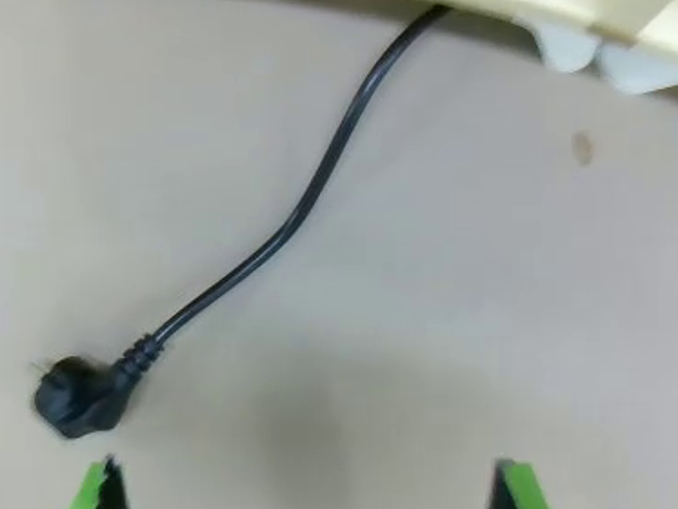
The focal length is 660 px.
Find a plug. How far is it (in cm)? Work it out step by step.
Pixel: (84, 395)
Edges: (94, 363), (112, 428)
Span in pixels = sqrt((112 - 94)**2 + (428 - 363)**2) = 67 px
Physical span ~ 3.3 cm
Depth = focal length * physical span / span in pixels = 660 * 3.3 / 67 = 32.5 cm
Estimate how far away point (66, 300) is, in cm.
33.1
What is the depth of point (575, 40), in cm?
26.8
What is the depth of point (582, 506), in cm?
29.2
